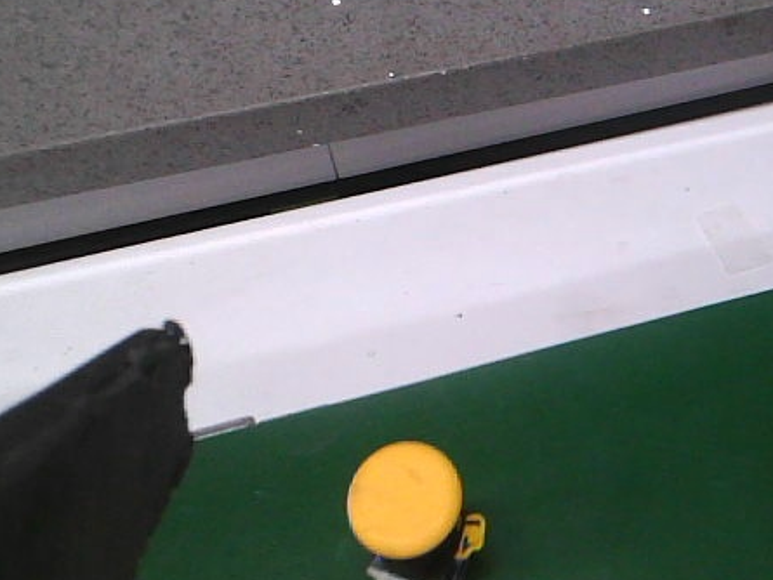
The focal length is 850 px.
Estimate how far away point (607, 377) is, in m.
0.385
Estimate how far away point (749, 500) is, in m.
0.348
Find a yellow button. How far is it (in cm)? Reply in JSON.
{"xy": [403, 492], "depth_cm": 28.4}
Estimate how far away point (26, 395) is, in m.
0.467
